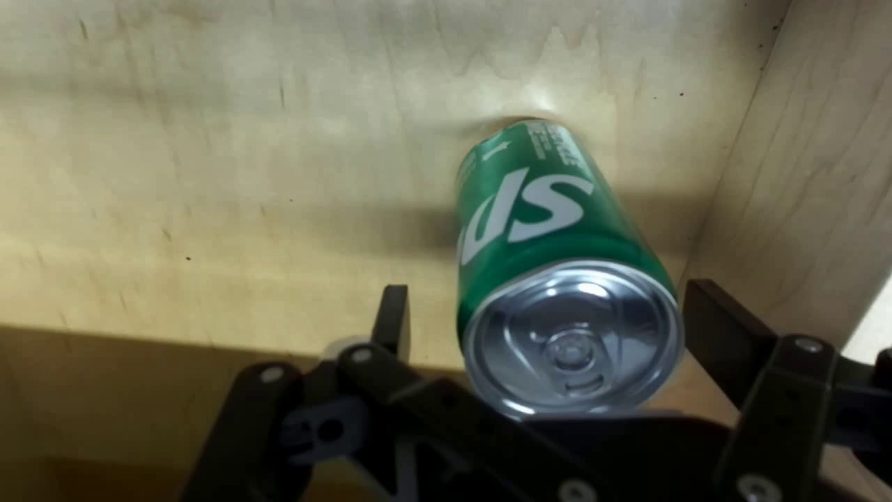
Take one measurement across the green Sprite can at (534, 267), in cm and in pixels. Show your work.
Physical size ~ 4.9 cm
Opposite edges: (459, 274), (656, 258)
Size in pixels = sqrt((656 - 459)**2 + (274 - 258)**2) = 198 px
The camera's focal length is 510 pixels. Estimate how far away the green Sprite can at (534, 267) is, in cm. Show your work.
Depth = focal length * physical size / size in pixels = 510 * 4.9 / 198 = 12.6 cm
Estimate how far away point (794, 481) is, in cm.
7.0
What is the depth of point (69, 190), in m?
0.22
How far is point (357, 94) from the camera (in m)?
0.20
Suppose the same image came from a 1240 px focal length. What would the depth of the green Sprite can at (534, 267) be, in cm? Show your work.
Depth = focal length * physical size / size in pixels = 1240 * 4.9 / 198 = 30.7 cm
